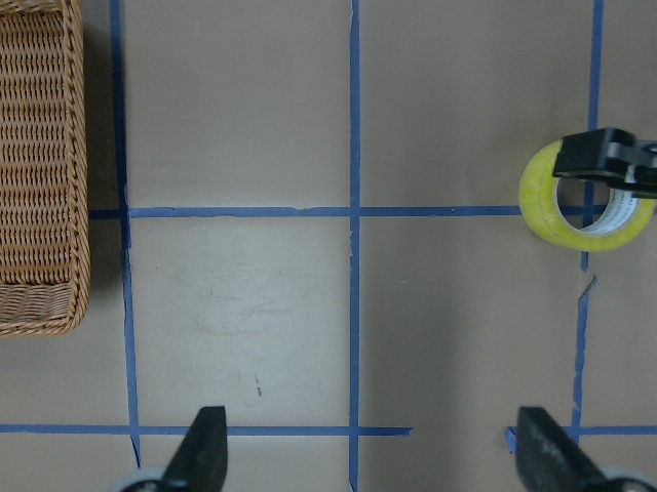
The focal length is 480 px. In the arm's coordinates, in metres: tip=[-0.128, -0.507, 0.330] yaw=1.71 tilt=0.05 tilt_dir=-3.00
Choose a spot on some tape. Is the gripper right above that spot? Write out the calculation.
Tape: at (626, 215)
Going straight down, the gripper lands at: (346, 281)
Error right in the picture ≈ 0.264 m
Error up in the picture ≈ 0.064 m
Picture right, in the arm's axes = (cos(yaw), sin(yaw)) = (cos(1.71), sin(1.71)) = (-0.139, 0.990)
Picture up, in the arm's axes = (-sin(yaw), cos(yaw)) = (-0.990, -0.139)
Move = error right * picture right + error up * picture up = 0.264 * (-0.139, 0.990) + 0.064 * (-0.990, -0.139) = (-0.100, 0.252) m
Target = tip + move = (-0.128, -0.507) + (-0.100, 0.252) = (-0.228, -0.255) m
Distance to move = sqrt((-0.100)^2 + 0.252^2) = 0.271 m
Lined up (within 0.02 m)? 0.271 >= 0.02, so no
